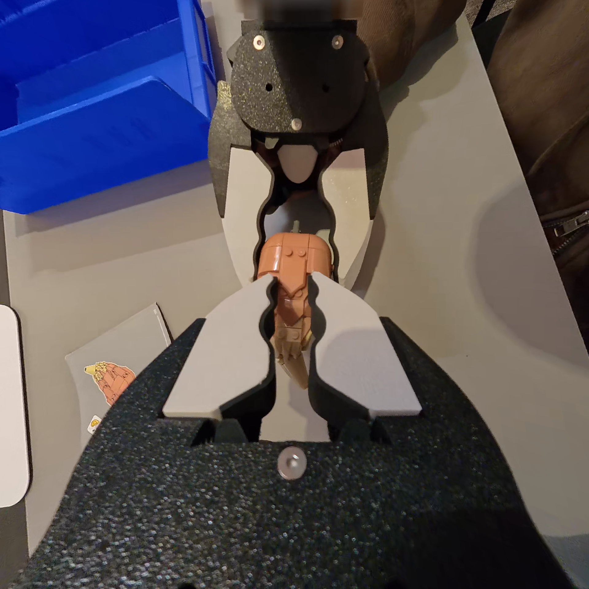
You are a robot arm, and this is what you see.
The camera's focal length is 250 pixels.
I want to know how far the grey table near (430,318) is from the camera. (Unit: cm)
22.1 cm or so.
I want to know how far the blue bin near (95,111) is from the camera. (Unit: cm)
18.6 cm or so.
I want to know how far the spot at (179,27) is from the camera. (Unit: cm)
29.4 cm or so.
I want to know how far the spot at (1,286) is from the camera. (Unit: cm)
30.8 cm or so.
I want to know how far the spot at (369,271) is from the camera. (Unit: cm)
23.4 cm or so.
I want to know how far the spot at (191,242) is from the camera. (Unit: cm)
26.9 cm or so.
